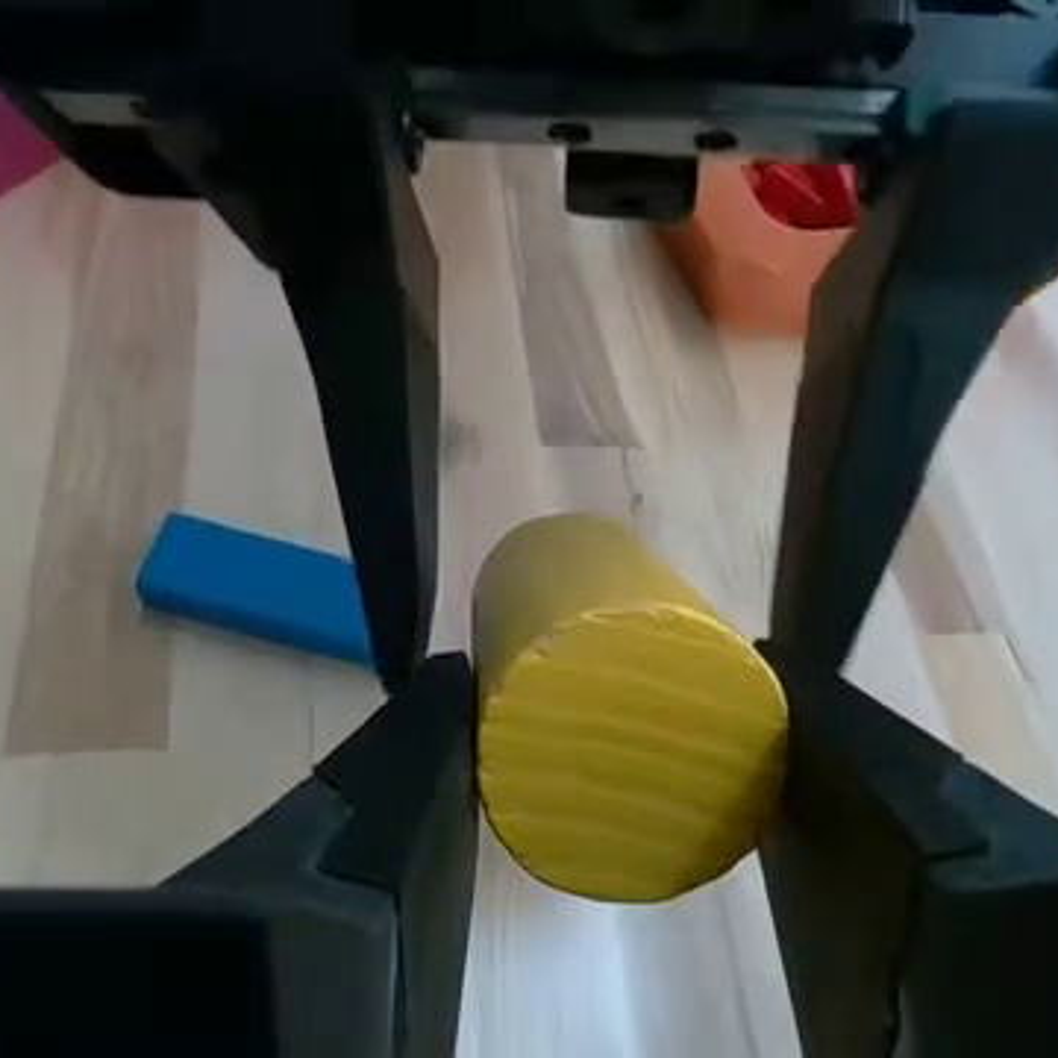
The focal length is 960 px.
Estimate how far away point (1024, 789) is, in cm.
32.6
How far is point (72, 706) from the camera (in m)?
0.29
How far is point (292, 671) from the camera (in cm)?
30.4
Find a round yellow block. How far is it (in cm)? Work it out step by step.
Position in the image: (636, 709)
Endpoints: (483, 708), (786, 708)
Size in the image = 786 − 483 = 303 px
True size ≈ 2.8 cm
Distance = focal length × true size / size in the image = 960 × 2.8 / 303 = 8.9 cm
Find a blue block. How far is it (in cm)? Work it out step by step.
Position in the image: (257, 586)
Endpoints: (251, 633), (276, 542)
Size in the image = √((276 − 251)² + (633 − 542)²) = 94 px
True size ≈ 3.1 cm
Distance = focal length × true size / size in the image = 960 × 3.1 / 94 = 31.7 cm
